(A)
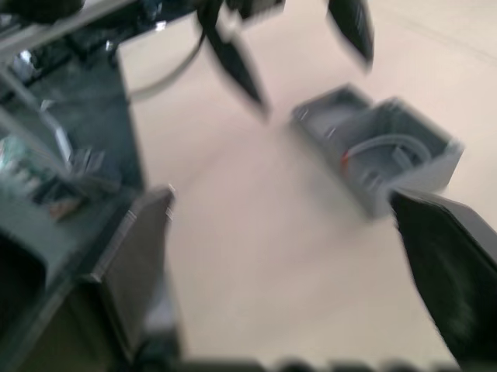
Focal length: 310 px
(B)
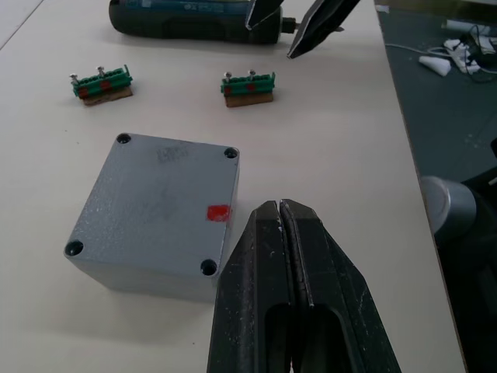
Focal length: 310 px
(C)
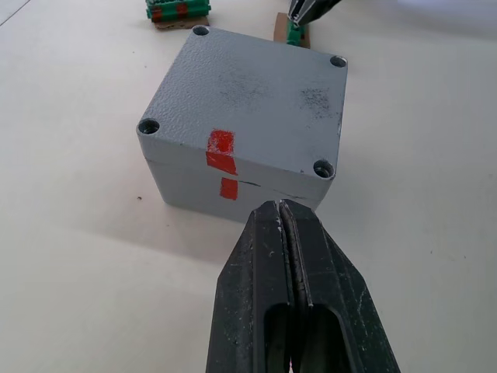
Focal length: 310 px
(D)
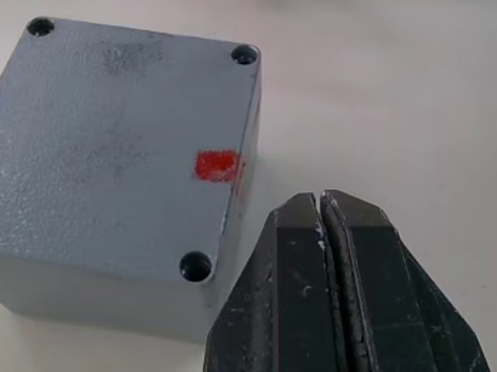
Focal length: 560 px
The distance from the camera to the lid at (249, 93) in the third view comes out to 0.126 metres.
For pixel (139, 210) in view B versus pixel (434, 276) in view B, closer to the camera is pixel (139, 210) in view B.
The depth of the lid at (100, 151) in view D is 0.144 metres.
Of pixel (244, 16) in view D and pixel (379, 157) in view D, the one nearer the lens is pixel (379, 157) in view D.
